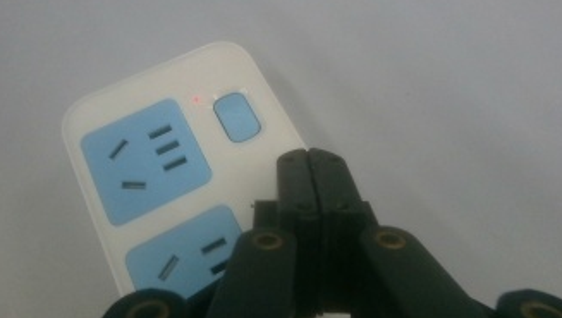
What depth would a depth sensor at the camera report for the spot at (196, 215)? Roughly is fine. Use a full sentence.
The distance between the lens and the spot at (196, 215) is 11 centimetres.

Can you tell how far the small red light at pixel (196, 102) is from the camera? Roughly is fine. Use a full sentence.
In this image, the depth of the small red light at pixel (196, 102) is roughly 13 centimetres.

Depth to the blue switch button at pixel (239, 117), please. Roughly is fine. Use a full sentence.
The range from the camera to the blue switch button at pixel (239, 117) is 13 centimetres.

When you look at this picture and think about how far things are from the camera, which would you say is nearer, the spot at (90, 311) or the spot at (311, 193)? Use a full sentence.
Of the spot at (311, 193) and the spot at (90, 311), the one nearer the lens is the spot at (311, 193).

